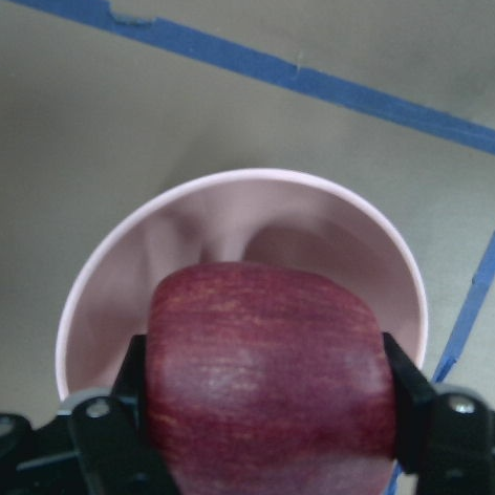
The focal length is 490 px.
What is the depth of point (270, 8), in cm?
18.0
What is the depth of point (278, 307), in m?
0.14
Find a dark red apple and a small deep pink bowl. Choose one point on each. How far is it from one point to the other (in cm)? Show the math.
Dark red apple: pixel (272, 390), depth ≈ 12.2 cm
Small deep pink bowl: pixel (283, 217), depth ≈ 19.9 cm
Gap across the image ≈ 4.8 cm
Depth gap = 19.9 - 12.2 = 7.7 cm
Straight-line distance = sqrt(gap across the image^2 + depth gap^2) = sqrt(4.8^2 + 7.7^2) = 9.1 cm
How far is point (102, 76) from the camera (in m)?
0.18
